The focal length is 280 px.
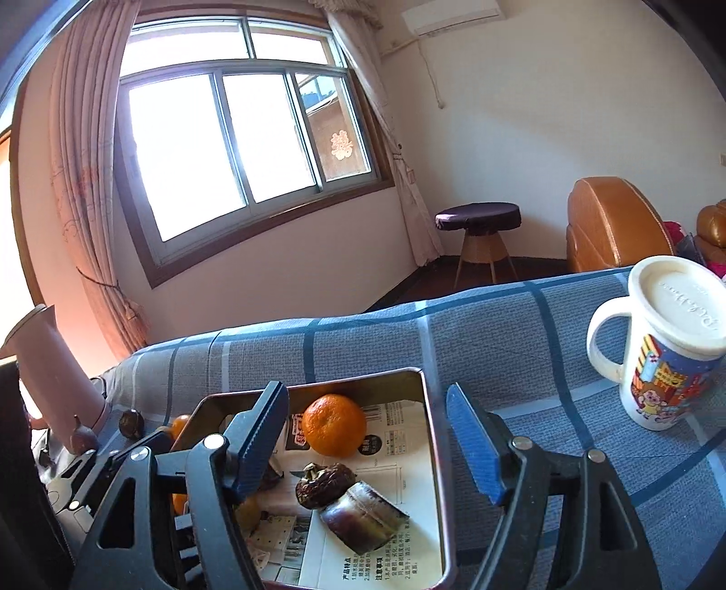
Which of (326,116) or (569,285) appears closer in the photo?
(569,285)

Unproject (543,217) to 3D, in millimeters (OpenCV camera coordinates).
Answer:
(1417, -757, 1801)

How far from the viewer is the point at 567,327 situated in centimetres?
18.5

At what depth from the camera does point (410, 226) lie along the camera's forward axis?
2.19m

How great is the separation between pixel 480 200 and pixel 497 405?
2.27 meters

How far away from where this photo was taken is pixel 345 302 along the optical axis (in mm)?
1785

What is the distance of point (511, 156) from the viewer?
1699 millimetres

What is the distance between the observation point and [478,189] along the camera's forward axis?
2007 mm

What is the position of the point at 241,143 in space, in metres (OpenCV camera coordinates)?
(-0.676, -0.921, 1.201)

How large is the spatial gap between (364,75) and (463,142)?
0.96 metres

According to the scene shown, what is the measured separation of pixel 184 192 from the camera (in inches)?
40.28

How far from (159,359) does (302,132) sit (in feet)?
5.45

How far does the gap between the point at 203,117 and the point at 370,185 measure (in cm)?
124.9

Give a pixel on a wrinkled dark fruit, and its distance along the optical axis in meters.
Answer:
(325, 484), 0.136 meters

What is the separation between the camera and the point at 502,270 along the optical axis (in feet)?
6.00

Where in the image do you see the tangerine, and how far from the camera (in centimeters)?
(335,425), 17.7 centimeters

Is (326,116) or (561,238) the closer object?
(326,116)

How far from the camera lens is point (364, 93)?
169.4 cm

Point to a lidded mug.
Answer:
(658,363)

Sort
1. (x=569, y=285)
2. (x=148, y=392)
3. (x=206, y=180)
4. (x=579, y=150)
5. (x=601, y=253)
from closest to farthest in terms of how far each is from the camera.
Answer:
(x=569, y=285) → (x=148, y=392) → (x=601, y=253) → (x=206, y=180) → (x=579, y=150)
